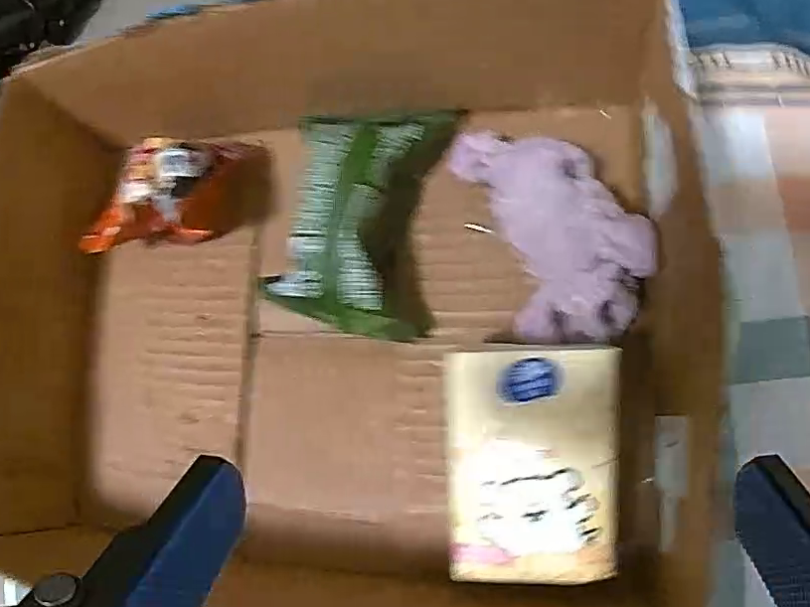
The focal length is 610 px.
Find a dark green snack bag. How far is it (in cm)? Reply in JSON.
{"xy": [350, 276], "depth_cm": 25.5}
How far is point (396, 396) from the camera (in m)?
0.284
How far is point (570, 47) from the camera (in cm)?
25.7
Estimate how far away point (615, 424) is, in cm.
21.9
